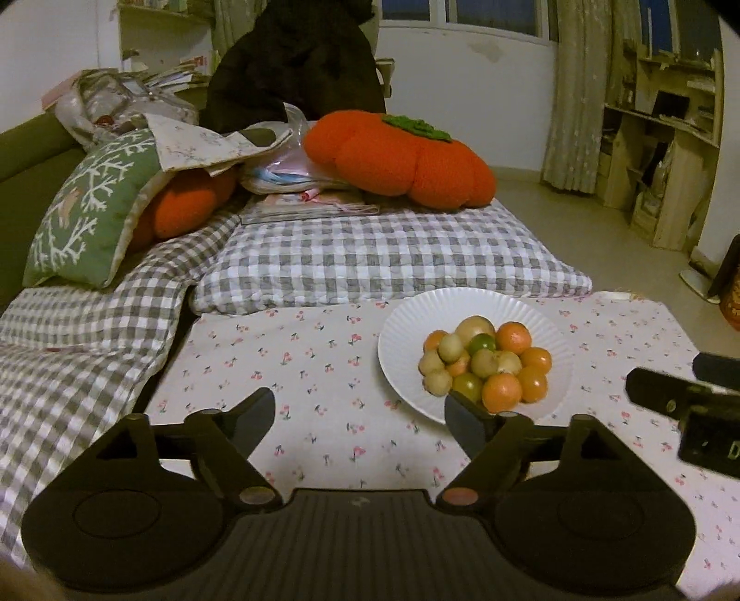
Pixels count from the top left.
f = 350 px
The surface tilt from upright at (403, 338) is 62°.
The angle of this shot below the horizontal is 37°.
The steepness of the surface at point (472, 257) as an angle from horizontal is 33°.
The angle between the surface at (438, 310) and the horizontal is 28°.
